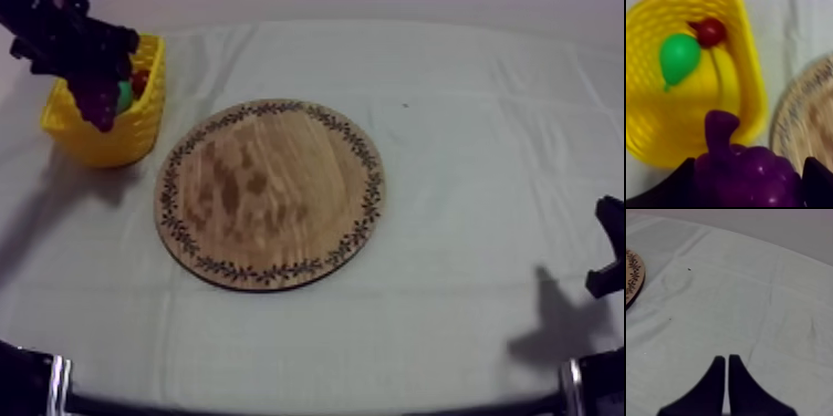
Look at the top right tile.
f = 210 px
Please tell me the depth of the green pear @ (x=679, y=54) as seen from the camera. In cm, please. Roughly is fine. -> 32cm
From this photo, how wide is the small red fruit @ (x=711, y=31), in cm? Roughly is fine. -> 5cm
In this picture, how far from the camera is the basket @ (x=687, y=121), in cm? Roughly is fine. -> 35cm
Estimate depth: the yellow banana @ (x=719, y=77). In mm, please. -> 354mm
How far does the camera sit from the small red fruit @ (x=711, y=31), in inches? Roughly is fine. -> 13in
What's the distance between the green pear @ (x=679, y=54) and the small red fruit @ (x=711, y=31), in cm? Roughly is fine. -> 7cm
